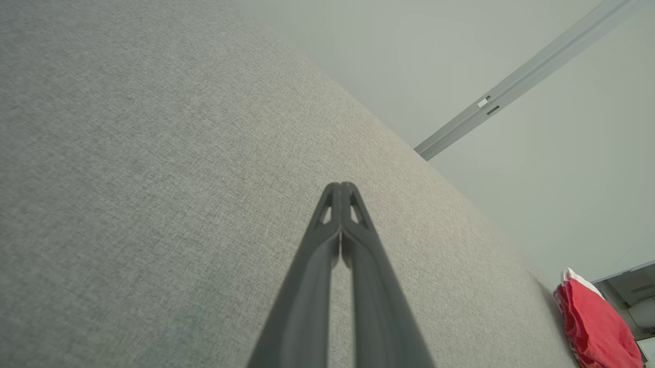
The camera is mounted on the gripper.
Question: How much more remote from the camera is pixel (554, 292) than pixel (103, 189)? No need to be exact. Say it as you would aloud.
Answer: Thirty-six centimetres.

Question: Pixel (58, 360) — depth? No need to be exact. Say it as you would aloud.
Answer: Ten centimetres.

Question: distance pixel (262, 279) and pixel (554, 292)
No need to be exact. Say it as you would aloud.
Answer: Sixty-two centimetres.

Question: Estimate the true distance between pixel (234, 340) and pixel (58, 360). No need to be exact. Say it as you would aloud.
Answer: Seven centimetres.

